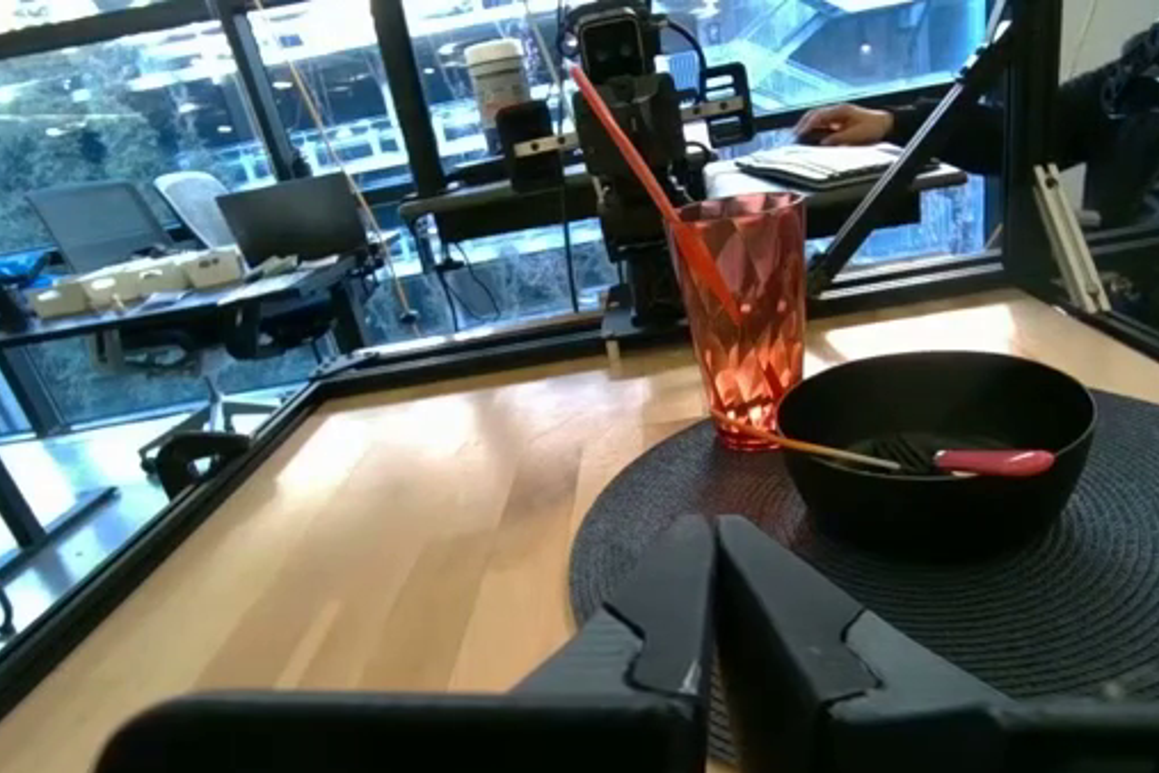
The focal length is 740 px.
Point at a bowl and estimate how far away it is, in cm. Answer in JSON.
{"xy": [929, 401], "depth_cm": 47.4}
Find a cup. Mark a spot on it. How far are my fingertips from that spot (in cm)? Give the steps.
Where the fingertips would meet: at (713, 548), depth ≈ 11.0 cm
Cup: at (746, 227), depth ≈ 45.5 cm
Ahead = object depth - fingertip depth = 45.5 - 11.0 = 34.5 cm
Right of the fingertips ≈ 5.2 cm
Down from the fingertips ≈ -13.6 cm
Straight-line distance = sqrt(ahead^2 + right^2 + down^2) = sqrt(34.5^2 + 5.2^2 + (-13.6)^2) = 37.4 cm
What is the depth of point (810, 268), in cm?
75.1
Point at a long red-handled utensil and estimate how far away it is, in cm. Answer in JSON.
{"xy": [691, 248], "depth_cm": 46.7}
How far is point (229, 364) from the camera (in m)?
2.916
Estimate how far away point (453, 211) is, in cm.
107.5
